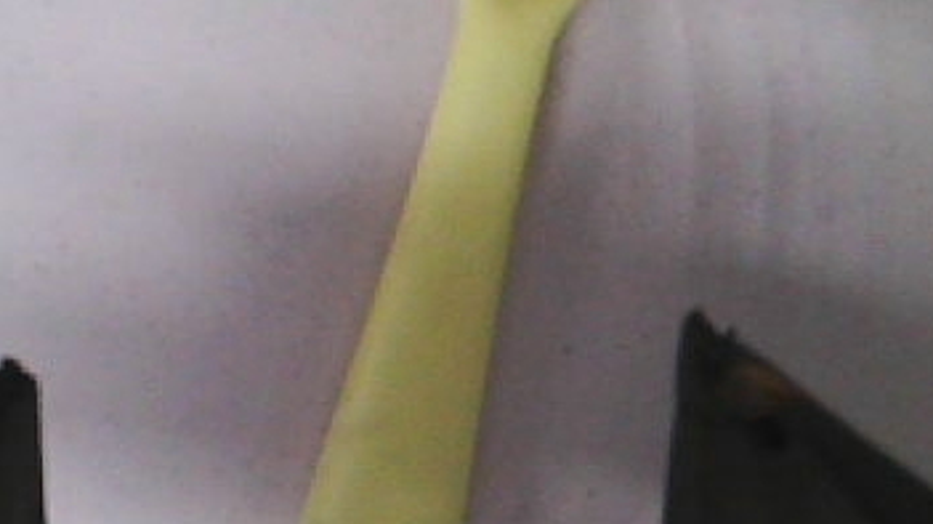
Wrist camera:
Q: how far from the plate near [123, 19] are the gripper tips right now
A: 80 millimeters.
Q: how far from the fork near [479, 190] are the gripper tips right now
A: 58 millimeters.
